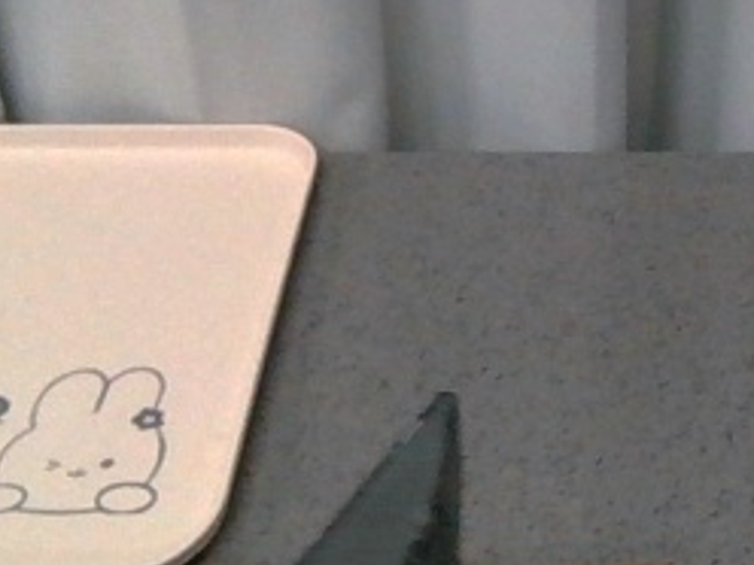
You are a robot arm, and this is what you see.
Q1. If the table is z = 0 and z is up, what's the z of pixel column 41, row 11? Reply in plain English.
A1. Relative to the table, the height of pixel column 41, row 11 is 84 millimetres.

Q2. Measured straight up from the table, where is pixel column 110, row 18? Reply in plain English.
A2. Measured up from the table, pixel column 110, row 18 is at 80 millimetres.

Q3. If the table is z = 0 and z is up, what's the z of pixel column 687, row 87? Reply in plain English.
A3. Pixel column 687, row 87 is 30 millimetres above the table.

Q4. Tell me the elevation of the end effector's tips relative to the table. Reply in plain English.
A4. The tool tip's height over the table is 259 millimetres.

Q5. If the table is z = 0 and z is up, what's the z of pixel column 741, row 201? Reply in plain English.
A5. Measured up from the table, pixel column 741, row 201 is at 0 millimetres.

